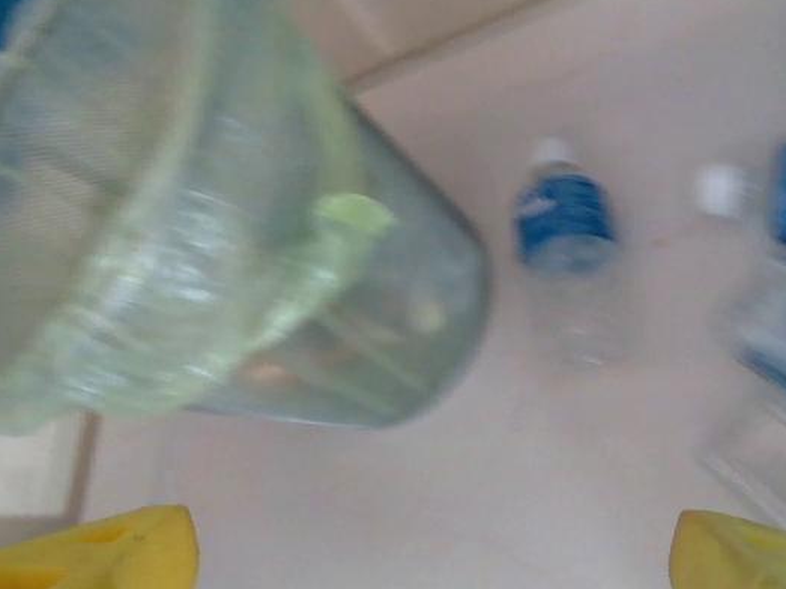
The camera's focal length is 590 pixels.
Prompt: From the wrist camera's view, which side of the blue-labelled bottle at (565, 221) faces away from the gripper: right or left? Answer in JSON.
Response: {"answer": "right"}

Prompt: With the gripper at the image centre, which of its sides is more likely to bump the bin at (176, 236), right or left? Answer in JSON.
Response: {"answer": "left"}

